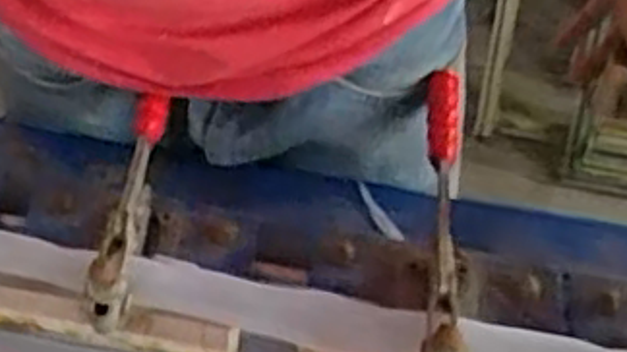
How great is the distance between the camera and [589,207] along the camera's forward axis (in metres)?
1.586

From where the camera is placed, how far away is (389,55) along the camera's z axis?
670 mm

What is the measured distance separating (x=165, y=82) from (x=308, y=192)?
4.48 inches

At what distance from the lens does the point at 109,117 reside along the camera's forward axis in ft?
2.441

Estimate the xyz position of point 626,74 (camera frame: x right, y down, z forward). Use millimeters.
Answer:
(212, -69, 766)

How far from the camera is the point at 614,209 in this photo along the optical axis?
1574 millimetres

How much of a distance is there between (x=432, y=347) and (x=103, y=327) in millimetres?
174

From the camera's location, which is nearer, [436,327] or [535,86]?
[436,327]

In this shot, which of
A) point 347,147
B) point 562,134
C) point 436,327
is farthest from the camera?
point 562,134

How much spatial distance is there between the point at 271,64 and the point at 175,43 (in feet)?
0.190

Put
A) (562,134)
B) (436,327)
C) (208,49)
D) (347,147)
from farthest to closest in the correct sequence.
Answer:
(562,134)
(347,147)
(208,49)
(436,327)

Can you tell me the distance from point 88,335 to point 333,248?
0.532ft

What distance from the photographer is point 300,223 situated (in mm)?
692

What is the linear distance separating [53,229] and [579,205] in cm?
104.5

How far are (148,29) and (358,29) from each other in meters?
0.121

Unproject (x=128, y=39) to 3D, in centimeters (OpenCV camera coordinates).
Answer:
(-10.8, -8.0, 64.2)

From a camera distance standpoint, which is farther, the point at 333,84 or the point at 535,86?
the point at 535,86

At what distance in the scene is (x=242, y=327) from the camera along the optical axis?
2.015ft

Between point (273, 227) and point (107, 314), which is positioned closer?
point (107, 314)

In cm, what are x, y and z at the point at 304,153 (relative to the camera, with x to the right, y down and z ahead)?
(-0.6, -1.4, 71.0)

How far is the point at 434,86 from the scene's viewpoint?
0.692 m

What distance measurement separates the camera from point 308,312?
2.015 ft

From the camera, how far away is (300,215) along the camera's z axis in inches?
27.35
